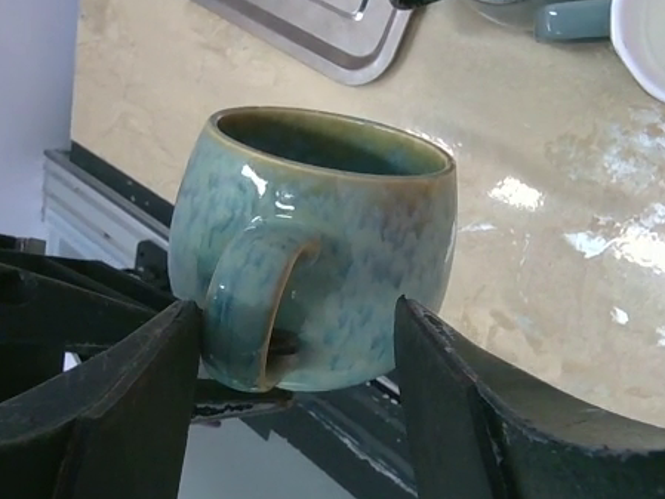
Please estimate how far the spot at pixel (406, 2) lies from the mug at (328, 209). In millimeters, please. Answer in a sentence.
The real-world distance between the spot at pixel (406, 2) and the mug at (328, 209) is approximately 207 mm.
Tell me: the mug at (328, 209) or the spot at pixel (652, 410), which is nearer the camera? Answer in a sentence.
The nearer to the camera, of the mug at (328, 209) and the spot at pixel (652, 410), is the mug at (328, 209).
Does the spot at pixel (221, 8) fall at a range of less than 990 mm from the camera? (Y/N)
Y.
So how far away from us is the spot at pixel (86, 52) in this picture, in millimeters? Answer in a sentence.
From the look of it, the spot at pixel (86, 52) is 607 mm from the camera.
